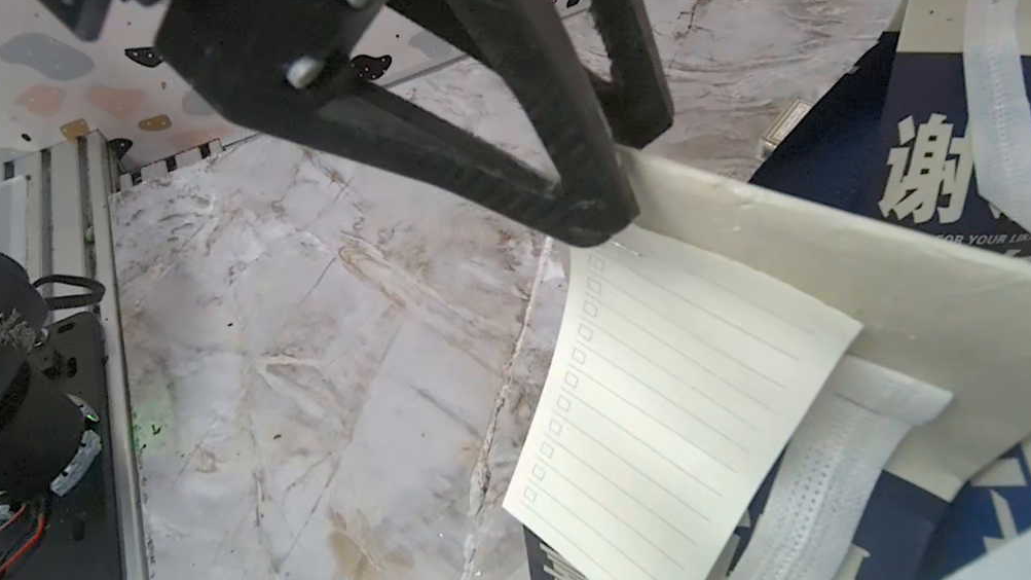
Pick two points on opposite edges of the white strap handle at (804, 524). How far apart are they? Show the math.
Real size ~ 2.9 cm
Edge pixels: (762, 493), (845, 555)
Apparent size = sqrt((845 - 762)**2 + (555 - 493)**2) = 104 px
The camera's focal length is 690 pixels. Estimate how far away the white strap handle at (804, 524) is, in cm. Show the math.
Distance from the camera = focal length * real size / apparent size = 690 * 2.9 / 104 = 19.2 cm
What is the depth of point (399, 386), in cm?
42.4
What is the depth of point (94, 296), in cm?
47.9
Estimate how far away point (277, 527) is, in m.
0.38
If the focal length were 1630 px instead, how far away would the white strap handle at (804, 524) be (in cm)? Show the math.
Distance from the camera = focal length * real size / apparent size = 1630 * 2.9 / 104 = 45.5 cm
